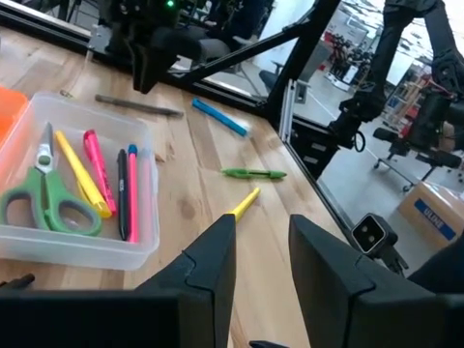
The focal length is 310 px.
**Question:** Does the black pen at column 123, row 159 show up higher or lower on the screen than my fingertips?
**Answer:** higher

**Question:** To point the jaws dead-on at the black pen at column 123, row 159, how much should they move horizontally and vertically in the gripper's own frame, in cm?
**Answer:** left by 14.6 centimeters; down by 5.0 centimeters

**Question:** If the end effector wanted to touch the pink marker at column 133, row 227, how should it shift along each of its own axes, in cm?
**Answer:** left by 10.8 centimeters; down by 8.9 centimeters; forward by 16.1 centimeters

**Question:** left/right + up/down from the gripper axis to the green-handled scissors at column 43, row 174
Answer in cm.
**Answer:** left by 19.2 centimeters; down by 4.2 centimeters

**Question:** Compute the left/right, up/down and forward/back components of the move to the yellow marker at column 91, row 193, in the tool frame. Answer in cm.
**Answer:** left by 14.9 centimeters; down by 6.0 centimeters; forward by 17.3 centimeters

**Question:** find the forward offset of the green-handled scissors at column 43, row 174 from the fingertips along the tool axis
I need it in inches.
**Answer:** 6.9 inches

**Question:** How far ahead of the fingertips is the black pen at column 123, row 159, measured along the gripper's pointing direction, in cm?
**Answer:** 25.5 centimeters

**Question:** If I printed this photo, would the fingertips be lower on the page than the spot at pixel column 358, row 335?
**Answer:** no

